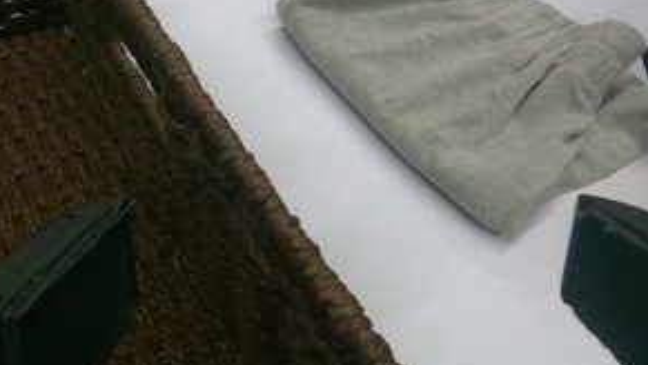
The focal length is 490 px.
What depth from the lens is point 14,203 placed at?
235mm

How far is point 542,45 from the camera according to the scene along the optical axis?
1.162 feet

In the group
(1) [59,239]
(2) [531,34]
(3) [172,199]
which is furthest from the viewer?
(2) [531,34]

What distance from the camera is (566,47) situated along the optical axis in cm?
34.9

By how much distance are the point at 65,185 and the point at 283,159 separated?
0.116 metres

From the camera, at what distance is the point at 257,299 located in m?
0.135

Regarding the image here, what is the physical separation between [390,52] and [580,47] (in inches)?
5.30

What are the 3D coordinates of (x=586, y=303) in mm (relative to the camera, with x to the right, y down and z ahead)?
(47, 22, 87)

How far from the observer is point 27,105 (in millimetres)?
278

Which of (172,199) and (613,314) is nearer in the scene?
(613,314)

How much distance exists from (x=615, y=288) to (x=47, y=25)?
0.363 m

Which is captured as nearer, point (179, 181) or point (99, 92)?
point (179, 181)

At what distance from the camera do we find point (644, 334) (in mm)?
77

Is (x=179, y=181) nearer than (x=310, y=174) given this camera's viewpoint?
Yes

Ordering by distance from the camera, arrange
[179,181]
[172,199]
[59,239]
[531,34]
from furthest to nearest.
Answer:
[531,34] → [172,199] → [179,181] → [59,239]

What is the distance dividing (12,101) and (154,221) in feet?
0.421

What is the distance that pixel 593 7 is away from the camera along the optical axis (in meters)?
0.420

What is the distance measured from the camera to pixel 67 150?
0.852 ft

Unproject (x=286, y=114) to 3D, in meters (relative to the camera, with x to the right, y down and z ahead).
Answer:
(-0.024, -0.042, 0.300)

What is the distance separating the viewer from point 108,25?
19.7 cm

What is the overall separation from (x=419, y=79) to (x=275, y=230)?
24.3 centimetres

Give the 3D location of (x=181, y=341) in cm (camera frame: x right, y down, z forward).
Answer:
(-6.1, 6.8, 20.2)

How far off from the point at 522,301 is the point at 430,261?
4.6 centimetres
